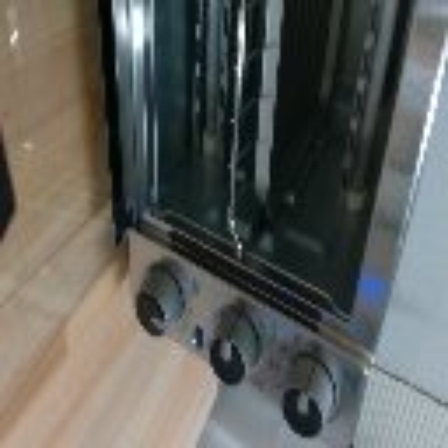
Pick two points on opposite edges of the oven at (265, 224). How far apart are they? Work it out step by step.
Actual span ≈ 20.1 cm
Endpoints: (117, 224), (404, 224)
Span in the image = 404 - 117 = 287 px
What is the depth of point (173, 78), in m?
0.357
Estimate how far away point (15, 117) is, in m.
0.247
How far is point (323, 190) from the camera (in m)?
0.395
